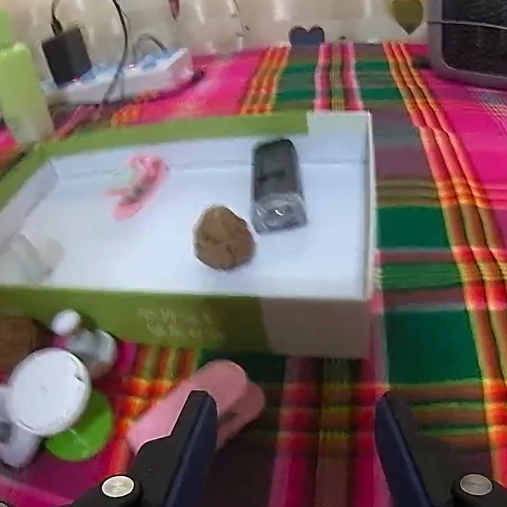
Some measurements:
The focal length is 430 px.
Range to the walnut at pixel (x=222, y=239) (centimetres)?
18.9

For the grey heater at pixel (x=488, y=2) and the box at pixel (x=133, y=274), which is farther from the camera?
grey heater

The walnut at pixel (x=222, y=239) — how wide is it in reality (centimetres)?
2.9

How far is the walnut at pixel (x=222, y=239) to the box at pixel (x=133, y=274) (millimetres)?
58

